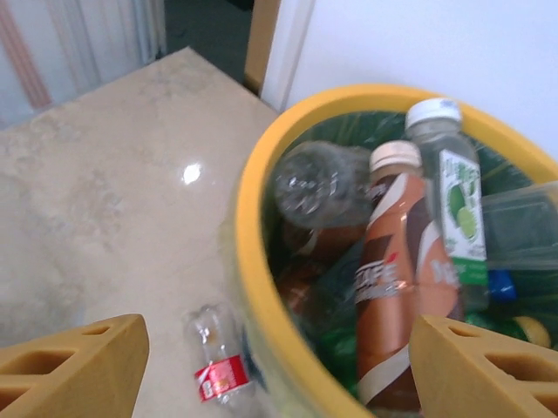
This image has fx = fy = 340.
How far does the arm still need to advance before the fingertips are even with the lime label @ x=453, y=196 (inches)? 5.8 in.
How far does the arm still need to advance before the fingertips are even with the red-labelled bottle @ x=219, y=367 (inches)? 7.1 in.
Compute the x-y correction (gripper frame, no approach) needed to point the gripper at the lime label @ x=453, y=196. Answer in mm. 120 mm to the right, 28 mm down.
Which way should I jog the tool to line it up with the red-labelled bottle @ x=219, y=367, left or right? Left.
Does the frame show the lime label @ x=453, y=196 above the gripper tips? Yes.
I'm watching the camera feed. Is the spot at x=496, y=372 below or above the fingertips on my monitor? Below.
